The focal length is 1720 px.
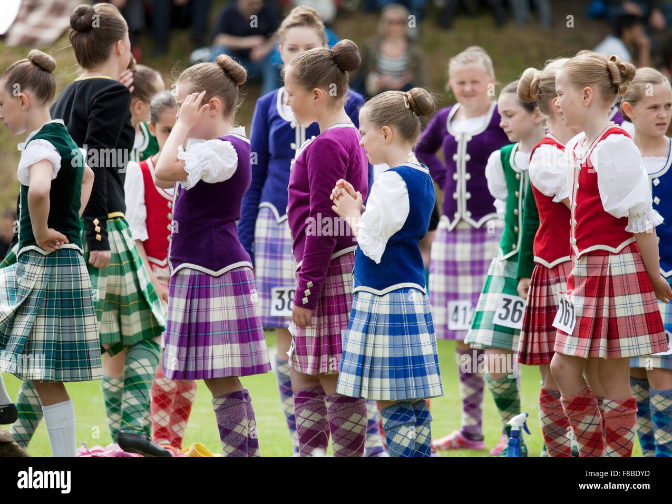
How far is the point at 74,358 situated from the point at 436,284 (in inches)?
116

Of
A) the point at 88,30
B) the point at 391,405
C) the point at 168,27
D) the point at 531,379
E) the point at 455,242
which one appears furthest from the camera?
the point at 168,27

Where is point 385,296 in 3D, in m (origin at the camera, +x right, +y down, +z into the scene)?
(0.15, 0.14, 5.41)

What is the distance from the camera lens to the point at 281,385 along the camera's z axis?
7363 millimetres

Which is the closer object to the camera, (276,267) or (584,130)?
(584,130)

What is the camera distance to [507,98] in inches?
278

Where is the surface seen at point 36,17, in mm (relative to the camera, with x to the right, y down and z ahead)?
(-3170, -2482, 18168)

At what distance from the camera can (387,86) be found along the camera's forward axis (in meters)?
16.6

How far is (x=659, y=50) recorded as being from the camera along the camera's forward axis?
58.8 ft

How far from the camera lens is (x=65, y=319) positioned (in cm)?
574

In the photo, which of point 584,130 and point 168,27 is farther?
point 168,27

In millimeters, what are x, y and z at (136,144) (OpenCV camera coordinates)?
(-959, -519, 8272)

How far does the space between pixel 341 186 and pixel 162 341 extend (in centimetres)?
191

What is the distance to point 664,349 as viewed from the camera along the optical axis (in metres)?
5.54

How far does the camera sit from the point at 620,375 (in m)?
5.59

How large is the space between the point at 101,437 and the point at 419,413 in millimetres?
2845

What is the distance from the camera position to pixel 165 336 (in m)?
5.91

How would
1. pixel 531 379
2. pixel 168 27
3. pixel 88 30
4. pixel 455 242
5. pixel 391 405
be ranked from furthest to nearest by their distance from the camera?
1. pixel 168 27
2. pixel 531 379
3. pixel 455 242
4. pixel 88 30
5. pixel 391 405

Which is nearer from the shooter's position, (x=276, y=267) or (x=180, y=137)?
(x=180, y=137)

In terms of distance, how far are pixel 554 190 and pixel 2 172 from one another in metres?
13.6

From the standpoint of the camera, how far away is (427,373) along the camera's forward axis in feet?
17.7

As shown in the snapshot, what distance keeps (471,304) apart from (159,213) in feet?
5.47

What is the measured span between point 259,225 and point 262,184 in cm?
23
